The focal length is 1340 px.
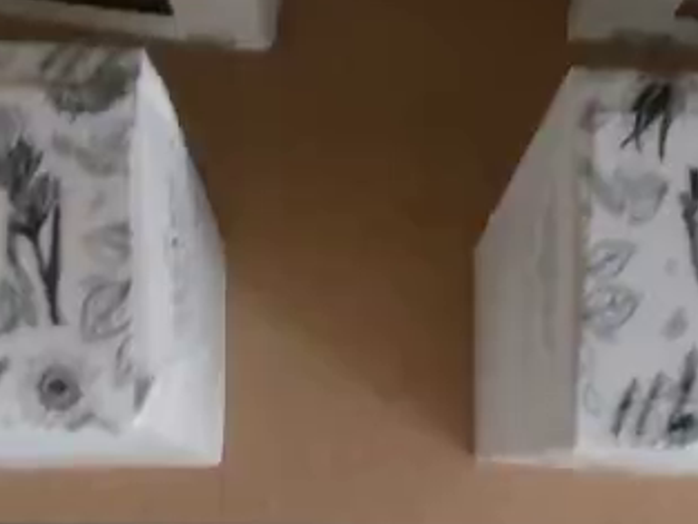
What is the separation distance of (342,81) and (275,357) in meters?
0.09

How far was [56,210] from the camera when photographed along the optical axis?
8.44 inches

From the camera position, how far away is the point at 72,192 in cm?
21.5

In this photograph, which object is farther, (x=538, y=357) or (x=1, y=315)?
(x=538, y=357)

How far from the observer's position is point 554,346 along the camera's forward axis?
236 mm

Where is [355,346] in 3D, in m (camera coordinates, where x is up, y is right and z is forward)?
(-0.025, 0.002, 0.400)

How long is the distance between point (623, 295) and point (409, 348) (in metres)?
0.19

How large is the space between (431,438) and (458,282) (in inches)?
1.87

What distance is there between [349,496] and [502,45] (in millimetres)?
144

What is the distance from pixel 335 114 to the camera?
0.41 meters

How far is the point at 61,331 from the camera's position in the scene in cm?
21.4

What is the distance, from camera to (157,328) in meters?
0.22

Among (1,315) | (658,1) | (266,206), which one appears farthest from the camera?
(266,206)

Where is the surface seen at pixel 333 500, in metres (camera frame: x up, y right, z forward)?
(-0.070, -0.005, 0.393)

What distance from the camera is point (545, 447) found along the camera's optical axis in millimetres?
248

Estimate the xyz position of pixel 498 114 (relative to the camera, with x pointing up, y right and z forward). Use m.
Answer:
(0.045, 0.046, 0.410)

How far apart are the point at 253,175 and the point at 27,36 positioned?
0.08 meters

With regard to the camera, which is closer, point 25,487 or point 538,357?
point 538,357

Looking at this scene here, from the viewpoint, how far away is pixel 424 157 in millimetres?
408

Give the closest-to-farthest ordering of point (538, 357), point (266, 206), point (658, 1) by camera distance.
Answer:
1. point (538, 357)
2. point (658, 1)
3. point (266, 206)

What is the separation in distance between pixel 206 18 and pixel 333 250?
0.251 ft

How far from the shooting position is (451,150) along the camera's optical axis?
40.8 cm
